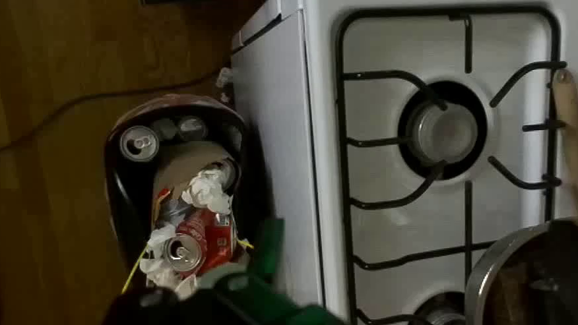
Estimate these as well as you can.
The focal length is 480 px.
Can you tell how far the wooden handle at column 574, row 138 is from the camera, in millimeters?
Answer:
473
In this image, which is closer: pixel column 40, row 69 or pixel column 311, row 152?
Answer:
pixel column 311, row 152
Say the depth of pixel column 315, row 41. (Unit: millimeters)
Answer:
433
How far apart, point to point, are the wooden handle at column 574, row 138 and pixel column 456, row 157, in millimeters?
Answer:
121
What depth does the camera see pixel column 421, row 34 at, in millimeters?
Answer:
454
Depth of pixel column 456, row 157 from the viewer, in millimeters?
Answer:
479
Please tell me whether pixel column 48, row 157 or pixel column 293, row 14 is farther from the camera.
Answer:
pixel column 48, row 157
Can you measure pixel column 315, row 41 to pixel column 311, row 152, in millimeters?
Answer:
103
